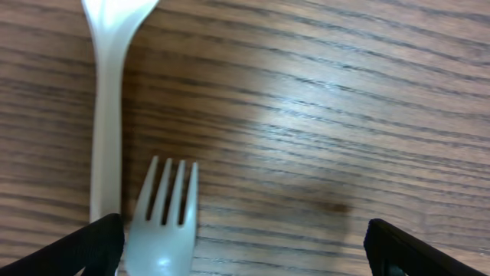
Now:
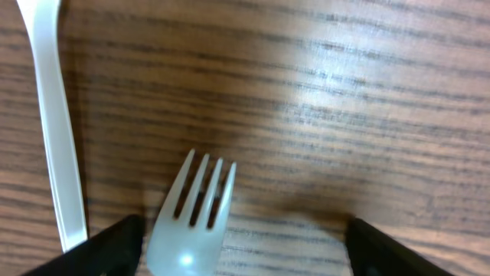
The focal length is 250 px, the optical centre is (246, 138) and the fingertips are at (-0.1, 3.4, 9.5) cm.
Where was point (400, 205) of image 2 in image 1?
[398, 222]
